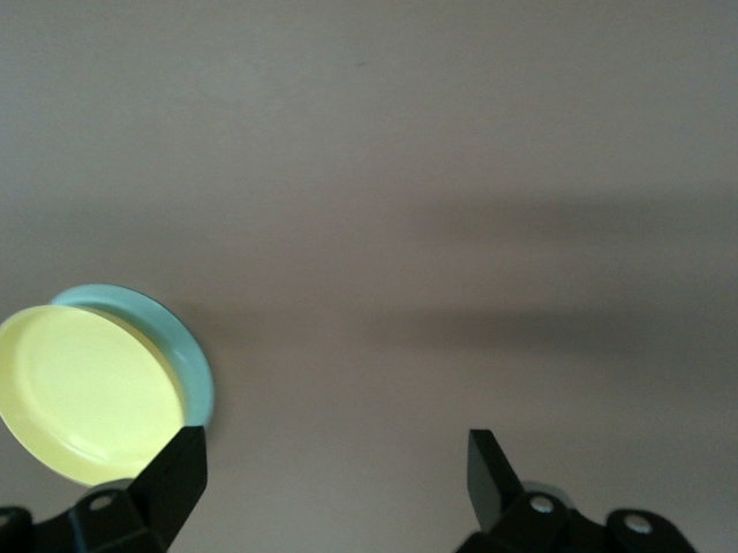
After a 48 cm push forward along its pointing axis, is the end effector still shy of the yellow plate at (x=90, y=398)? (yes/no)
no
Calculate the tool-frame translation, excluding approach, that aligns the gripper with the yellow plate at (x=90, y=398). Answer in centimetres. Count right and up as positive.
-24.5, -7.8
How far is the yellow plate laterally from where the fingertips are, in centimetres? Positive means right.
-24.5
